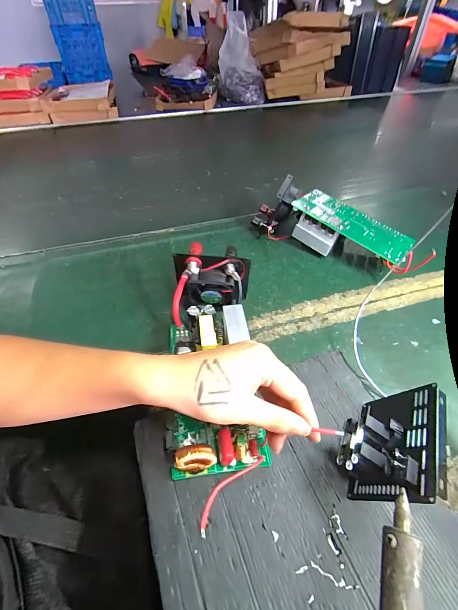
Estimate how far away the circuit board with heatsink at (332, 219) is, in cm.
52.0
